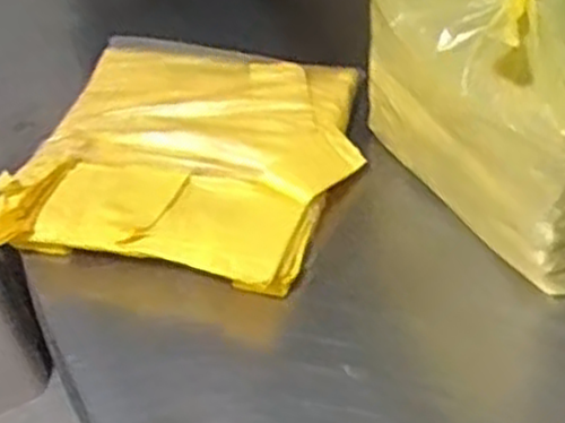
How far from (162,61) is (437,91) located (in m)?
0.317

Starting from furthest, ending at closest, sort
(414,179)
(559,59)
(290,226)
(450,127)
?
(414,179) → (290,226) → (450,127) → (559,59)

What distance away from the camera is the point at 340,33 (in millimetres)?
1401

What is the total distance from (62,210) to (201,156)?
0.124m

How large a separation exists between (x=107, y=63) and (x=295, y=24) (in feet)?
1.898

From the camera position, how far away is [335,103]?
2.508 ft

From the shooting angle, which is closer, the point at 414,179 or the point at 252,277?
the point at 252,277

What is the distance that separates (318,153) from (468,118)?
0.602 feet

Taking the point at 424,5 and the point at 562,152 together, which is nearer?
the point at 562,152

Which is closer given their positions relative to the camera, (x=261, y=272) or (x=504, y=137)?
(x=504, y=137)

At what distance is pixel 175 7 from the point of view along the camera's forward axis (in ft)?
3.900

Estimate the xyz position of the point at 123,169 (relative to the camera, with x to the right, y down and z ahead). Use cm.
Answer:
(-13.1, -3.5, 72.1)

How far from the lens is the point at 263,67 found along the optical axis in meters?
0.782

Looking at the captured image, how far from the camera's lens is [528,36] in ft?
1.800

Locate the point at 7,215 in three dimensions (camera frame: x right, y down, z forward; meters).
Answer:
(-0.211, 0.003, 0.675)

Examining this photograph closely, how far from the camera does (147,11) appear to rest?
3.922 ft

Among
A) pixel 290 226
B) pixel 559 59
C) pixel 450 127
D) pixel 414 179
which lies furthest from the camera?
pixel 414 179

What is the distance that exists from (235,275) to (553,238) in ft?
0.752

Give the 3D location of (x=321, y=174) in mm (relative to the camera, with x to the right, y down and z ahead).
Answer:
(33, -31, 718)

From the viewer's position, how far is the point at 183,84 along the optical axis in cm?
78.5

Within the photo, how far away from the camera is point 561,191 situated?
551mm

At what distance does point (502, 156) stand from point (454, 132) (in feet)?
0.127

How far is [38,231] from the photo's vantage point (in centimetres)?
68.0
